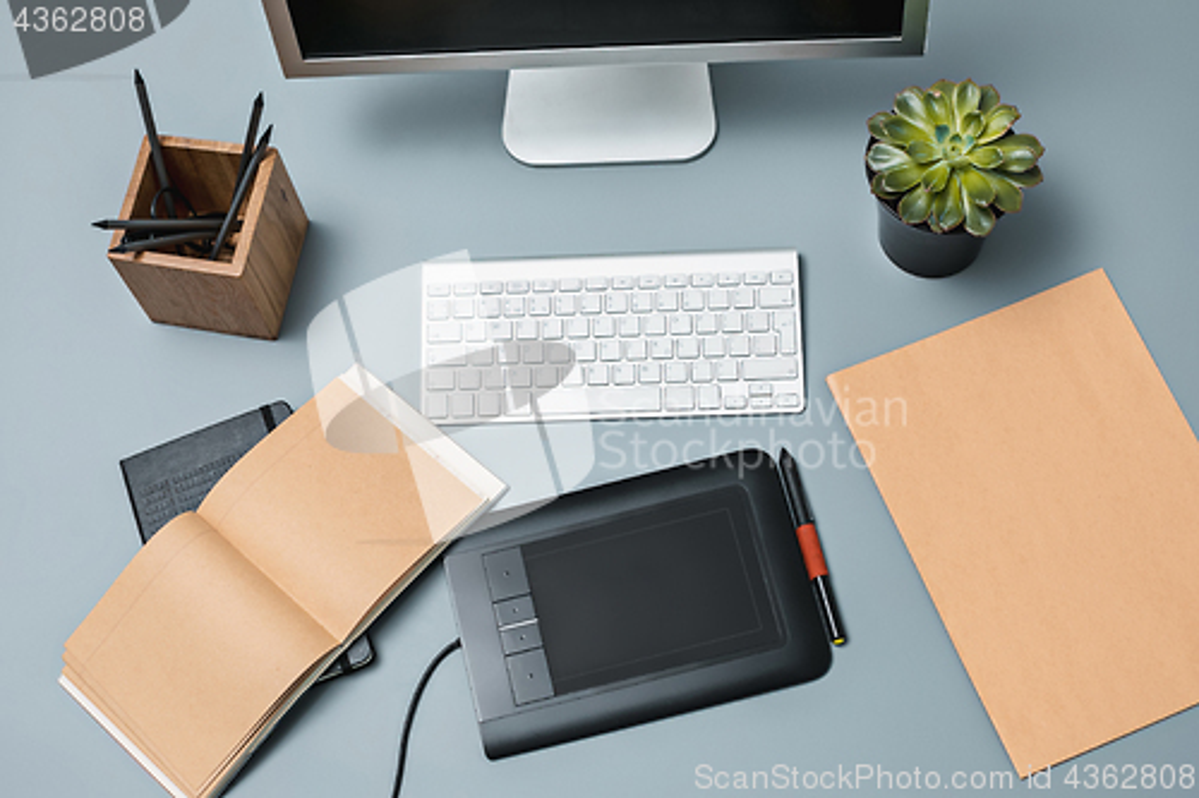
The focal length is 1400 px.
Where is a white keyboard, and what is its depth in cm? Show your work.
Pixel: (610, 339)
Edges: (423, 343), (802, 329)
Size in pixels = sqrt((802 - 423)^2 + (343 - 329)^2) = 379 px
Actual size ≈ 28.1 cm
Depth = focal length * actual size / size in pixels = 1400 * 28.1 / 379 = 103.8 cm
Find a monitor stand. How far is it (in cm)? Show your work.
Pixel: (610, 113)
Edges: (504, 118), (713, 111)
Size in pixels = sqrt((713 - 504)^2 + (118 - 111)^2) = 209 px
Actual size ≈ 16.4 cm
Depth = focal length * actual size / size in pixels = 1400 * 16.4 / 209 = 109.9 cm
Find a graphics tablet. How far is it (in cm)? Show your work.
Pixel: (634, 605)
Edges: (466, 657), (797, 552)
Size in pixels = sqrt((797 - 466)^2 + (657 - 552)^2) = 347 px
Actual size ≈ 24.3 cm
Depth = focal length * actual size / size in pixels = 1400 * 24.3 / 347 = 98.0 cm
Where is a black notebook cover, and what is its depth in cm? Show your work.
Pixel: (200, 475)
Edges: (169, 442), (368, 662)
Size in pixels = sqrt((368 - 169)^2 + (662 - 442)^2) = 297 px
Actual size ≈ 21.7 cm
Depth = focal length * actual size / size in pixels = 1400 * 21.7 / 297 = 102.3 cm
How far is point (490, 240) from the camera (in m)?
1.084
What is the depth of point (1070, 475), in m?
0.992
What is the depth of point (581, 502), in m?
1.004
